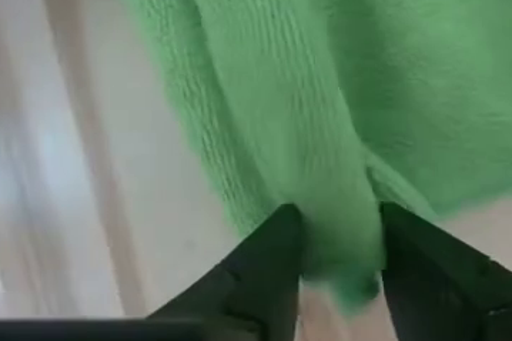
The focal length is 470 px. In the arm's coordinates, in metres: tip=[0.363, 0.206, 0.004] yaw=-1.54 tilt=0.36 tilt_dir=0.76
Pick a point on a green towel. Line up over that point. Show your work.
Green towel: pixel (404, 29)
Where the gripper would land: (336, 220)
Gap right in the image ≈ 0.014 m
Gap up in the image ≈ 0.048 m
Image right, in the arm's axes = (cos(yaw), sin(yaw)) = (cos(-1.54), sin(-1.54)) = (0.031, -1.000)
Image up, in the arm's axes = (-sin(yaw), cos(yaw)) = (1.000, 0.031)
Move = gap right × image right + gap up × image up = 0.014 × (0.031, -1.000) + 0.048 × (1.000, 0.031) = (0.048, -0.013) m
New position = tip + move = (0.363, 0.206) + (0.048, -0.013) = (0.411, 0.193) m
Distance to move = √(0.048² + (-0.013)²) = 0.050 m
Lined up to begin with (within 0.02 m)? 0.050 ≥ 0.02, so no
